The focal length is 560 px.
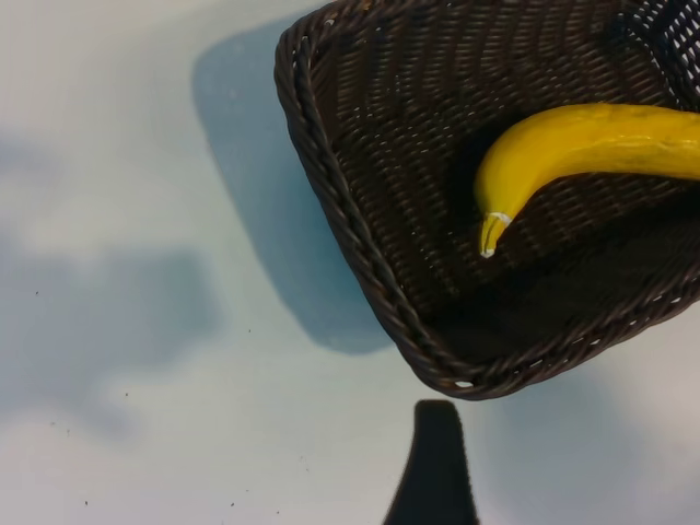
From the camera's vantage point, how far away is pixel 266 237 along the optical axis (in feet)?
1.135

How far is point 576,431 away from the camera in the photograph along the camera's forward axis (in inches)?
13.77

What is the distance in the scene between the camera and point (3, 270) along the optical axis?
314 mm

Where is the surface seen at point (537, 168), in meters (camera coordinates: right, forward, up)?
(0.107, 0.336, 0.047)

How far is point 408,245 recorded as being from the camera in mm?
352

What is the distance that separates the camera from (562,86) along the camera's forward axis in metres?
0.398

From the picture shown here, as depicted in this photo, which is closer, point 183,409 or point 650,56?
point 183,409

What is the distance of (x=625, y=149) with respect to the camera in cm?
34.5

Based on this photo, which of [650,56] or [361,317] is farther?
[650,56]

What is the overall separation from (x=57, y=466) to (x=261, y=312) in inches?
5.10

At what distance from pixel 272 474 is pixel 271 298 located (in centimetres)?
9.8

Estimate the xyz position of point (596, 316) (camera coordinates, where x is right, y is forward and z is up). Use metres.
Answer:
(0.109, 0.259, -0.031)

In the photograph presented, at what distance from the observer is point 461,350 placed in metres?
0.271

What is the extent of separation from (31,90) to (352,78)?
0.635 ft

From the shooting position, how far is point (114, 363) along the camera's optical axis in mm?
311

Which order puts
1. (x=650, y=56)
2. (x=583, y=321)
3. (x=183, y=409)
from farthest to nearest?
(x=650, y=56) > (x=183, y=409) > (x=583, y=321)

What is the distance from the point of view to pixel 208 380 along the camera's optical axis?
31.8 cm

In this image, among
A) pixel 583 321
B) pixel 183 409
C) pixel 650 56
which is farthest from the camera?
pixel 650 56

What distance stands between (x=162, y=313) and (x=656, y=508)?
0.317 metres

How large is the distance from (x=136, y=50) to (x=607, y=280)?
1.031 ft

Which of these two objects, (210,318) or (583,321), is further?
(210,318)

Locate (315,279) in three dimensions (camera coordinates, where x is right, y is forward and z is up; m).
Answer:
(-0.025, 0.345, -0.019)

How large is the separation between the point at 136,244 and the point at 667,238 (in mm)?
312
